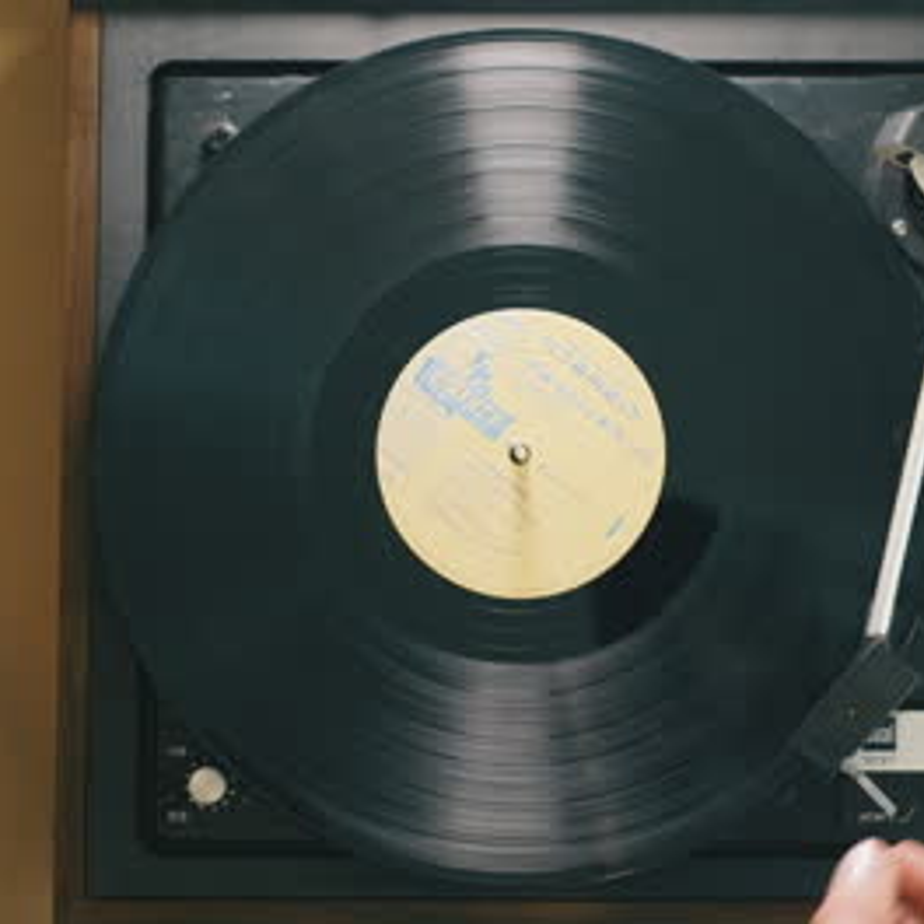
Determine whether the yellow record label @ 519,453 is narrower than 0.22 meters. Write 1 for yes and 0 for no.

1

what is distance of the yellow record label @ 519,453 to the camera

90 centimeters

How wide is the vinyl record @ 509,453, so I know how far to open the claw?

30 centimeters

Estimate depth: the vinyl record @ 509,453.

90 centimeters

